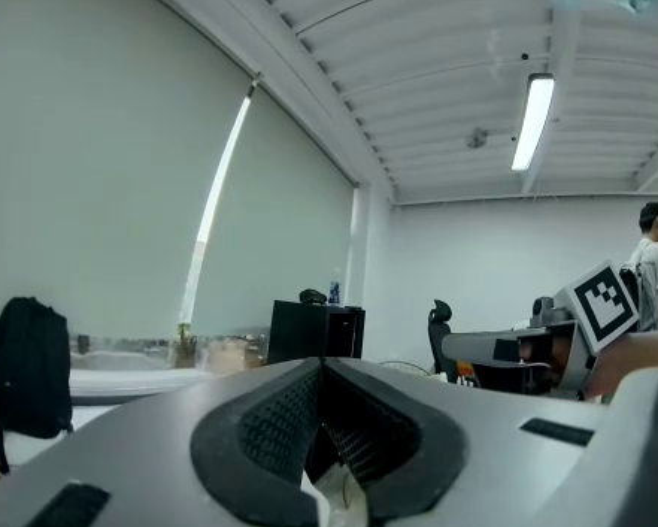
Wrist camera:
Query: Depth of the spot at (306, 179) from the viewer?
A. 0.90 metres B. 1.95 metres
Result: B.
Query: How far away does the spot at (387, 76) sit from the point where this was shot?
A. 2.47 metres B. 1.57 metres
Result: B.
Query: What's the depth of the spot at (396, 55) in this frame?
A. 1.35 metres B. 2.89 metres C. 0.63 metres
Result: A.
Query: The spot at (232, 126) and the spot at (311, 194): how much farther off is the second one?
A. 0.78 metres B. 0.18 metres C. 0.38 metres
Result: A.
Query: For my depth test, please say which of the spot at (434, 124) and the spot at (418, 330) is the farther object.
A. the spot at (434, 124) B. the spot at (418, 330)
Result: B.
